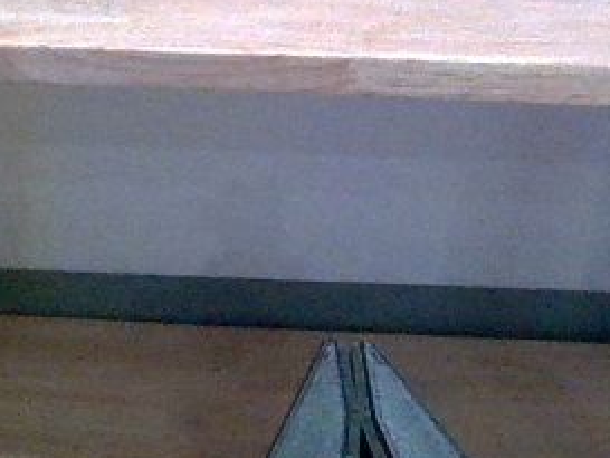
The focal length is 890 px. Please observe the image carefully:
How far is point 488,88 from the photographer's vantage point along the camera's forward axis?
13.23 inches

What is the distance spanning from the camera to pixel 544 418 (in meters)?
0.751

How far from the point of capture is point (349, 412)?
8.7cm

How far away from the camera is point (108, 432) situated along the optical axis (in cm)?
72.4

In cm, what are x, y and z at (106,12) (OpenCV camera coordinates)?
(-8.3, -9.1, 36.4)

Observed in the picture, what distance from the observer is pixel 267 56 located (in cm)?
33.3

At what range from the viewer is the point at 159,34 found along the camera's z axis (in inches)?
13.62

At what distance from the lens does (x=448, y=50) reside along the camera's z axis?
339 millimetres

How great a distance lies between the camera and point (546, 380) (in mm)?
784

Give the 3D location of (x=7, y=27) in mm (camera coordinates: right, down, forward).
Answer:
(-119, -81, 348)

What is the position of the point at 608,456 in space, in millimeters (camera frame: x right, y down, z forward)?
(240, 180, 725)

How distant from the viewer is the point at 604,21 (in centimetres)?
37.0
